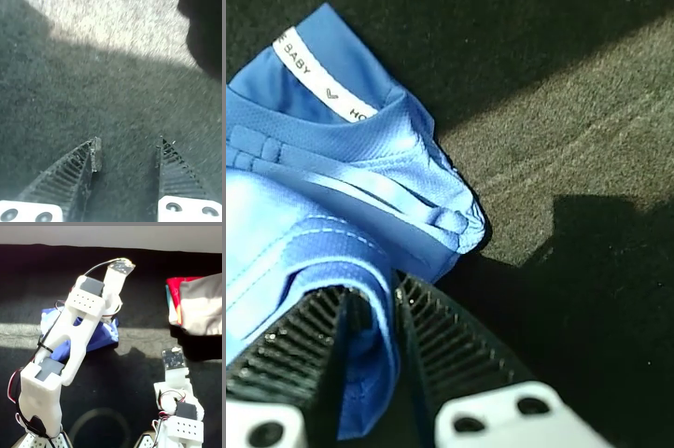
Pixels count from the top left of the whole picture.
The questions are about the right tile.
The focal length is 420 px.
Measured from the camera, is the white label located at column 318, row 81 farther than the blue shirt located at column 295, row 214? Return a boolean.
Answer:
true
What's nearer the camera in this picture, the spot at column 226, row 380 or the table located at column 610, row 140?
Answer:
the spot at column 226, row 380
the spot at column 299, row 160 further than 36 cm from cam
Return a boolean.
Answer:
false
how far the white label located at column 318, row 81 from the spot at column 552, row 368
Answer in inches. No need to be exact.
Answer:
approx. 7 in
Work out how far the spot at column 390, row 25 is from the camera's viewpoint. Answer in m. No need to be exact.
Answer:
approx. 0.17 m
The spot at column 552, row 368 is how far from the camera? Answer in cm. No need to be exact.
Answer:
approx. 21 cm
